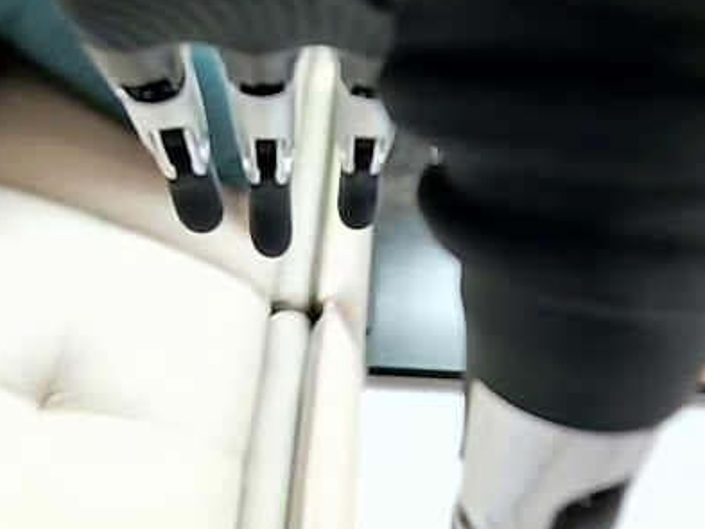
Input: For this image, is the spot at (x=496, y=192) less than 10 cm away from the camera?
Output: Yes.
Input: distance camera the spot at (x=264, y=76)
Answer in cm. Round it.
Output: 14 cm.
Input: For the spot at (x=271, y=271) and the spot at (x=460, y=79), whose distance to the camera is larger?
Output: The spot at (x=271, y=271).
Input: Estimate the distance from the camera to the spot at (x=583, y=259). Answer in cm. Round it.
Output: 7 cm.
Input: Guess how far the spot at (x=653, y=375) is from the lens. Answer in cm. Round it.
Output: 8 cm.
